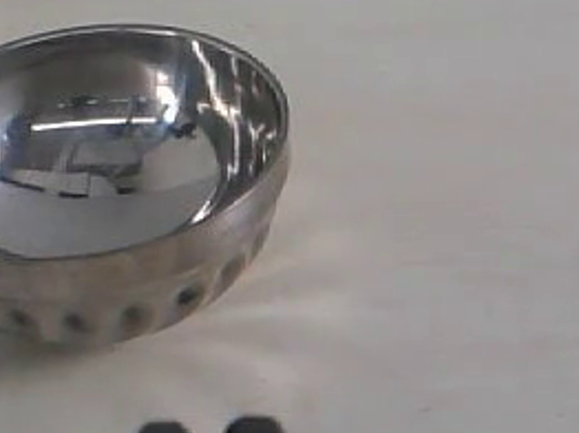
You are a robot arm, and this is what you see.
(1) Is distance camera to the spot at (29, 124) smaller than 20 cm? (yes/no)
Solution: no
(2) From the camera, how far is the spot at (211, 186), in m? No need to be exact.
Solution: 0.36 m, roughly.
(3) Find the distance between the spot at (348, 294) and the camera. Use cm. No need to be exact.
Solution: Estimated at 38 cm.
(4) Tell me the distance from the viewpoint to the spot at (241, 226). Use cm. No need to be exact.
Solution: Maybe 32 cm.
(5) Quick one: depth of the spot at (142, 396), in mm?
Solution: It's roughly 346 mm from the lens.
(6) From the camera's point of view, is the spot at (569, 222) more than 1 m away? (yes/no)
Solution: no
